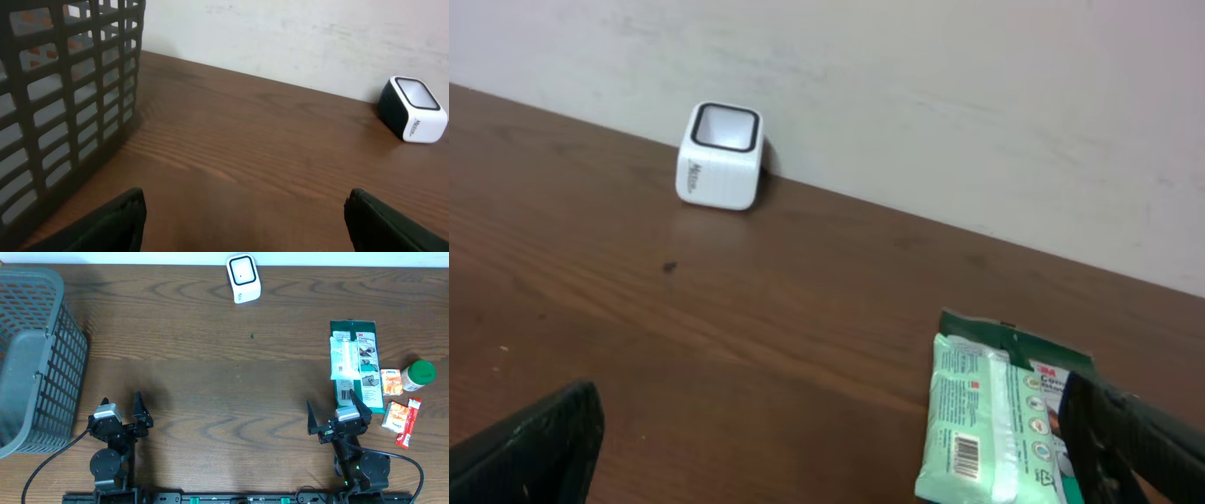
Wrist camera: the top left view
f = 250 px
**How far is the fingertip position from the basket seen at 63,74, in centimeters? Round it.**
18

